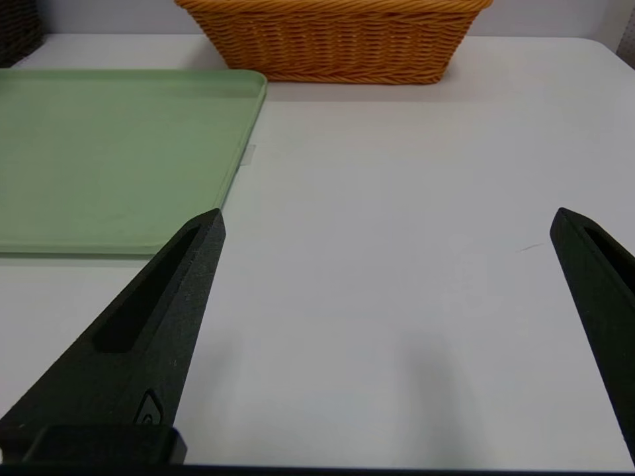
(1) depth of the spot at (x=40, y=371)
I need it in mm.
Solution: 215 mm
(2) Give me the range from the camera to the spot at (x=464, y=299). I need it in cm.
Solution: 23.2 cm
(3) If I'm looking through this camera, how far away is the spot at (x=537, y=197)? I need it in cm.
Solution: 29.7 cm
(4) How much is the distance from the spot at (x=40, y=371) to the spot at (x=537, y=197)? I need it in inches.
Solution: 12.4 in
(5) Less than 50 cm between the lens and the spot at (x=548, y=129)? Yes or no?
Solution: yes
